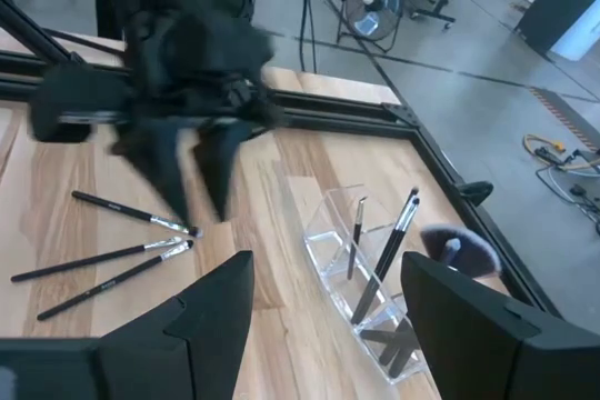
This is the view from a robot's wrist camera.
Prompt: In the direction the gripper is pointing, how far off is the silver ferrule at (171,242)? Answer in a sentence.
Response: In the gripper's forward direction, the gap from the tips to the silver ferrule at (171,242) measures 0.229m.

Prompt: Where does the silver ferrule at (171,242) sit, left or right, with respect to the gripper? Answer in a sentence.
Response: To reach the silver ferrule at (171,242), the hand has to go left.

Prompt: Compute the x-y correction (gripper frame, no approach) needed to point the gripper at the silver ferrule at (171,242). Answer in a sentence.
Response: In the gripper's own frame, pointing the fingers straight at the silver ferrule at (171,242) calls for a shift of 0.135m to the left and 0.111m down.

